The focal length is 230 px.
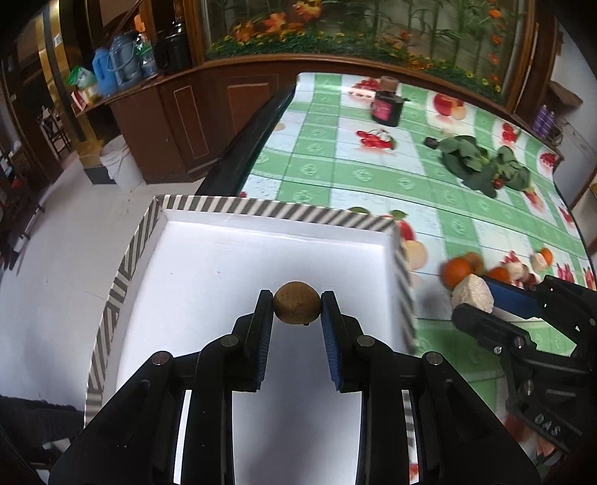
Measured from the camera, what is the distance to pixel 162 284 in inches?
6.85

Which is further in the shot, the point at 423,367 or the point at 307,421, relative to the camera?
the point at 307,421

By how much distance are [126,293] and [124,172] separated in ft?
5.410

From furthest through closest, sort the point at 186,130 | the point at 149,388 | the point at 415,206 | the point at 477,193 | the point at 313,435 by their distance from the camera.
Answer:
the point at 186,130 > the point at 477,193 > the point at 415,206 > the point at 313,435 > the point at 149,388

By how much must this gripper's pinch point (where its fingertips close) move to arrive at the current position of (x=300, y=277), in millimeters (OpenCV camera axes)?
(4, -7, 59)

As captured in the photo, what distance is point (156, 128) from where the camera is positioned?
1.020 m

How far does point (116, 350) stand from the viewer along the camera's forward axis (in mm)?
124

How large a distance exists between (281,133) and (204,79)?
103.5cm

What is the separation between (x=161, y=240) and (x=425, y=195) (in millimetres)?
308

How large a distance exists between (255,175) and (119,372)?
25.3cm

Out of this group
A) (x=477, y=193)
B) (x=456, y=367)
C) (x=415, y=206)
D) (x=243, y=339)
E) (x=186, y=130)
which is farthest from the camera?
(x=186, y=130)

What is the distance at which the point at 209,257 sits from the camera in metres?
0.193

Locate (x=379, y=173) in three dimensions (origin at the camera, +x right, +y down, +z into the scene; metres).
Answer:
(0.109, -0.093, 0.278)

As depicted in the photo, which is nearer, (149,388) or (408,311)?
(149,388)

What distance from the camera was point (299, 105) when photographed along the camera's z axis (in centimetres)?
40.4

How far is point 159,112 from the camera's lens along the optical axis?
931 mm

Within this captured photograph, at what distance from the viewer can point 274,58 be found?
0.822 meters

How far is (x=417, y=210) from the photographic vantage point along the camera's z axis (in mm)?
243

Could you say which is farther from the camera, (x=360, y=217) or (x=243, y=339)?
(x=360, y=217)

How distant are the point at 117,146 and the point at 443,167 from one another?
1.838m

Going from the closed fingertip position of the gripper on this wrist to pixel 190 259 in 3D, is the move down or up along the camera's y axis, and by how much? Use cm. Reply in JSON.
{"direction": "up", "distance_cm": 2.1}

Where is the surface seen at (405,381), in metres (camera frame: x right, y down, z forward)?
(0.039, 0.049, 0.064)

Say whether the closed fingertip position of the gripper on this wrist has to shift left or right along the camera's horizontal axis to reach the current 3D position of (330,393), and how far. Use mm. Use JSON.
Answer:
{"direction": "right", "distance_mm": 25}

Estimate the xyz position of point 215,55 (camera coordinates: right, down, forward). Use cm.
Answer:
(-42.3, -98.9, 84.4)

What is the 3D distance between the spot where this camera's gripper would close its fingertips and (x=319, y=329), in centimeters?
5.0

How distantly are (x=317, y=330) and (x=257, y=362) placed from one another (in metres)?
0.100

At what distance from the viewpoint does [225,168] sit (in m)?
0.274
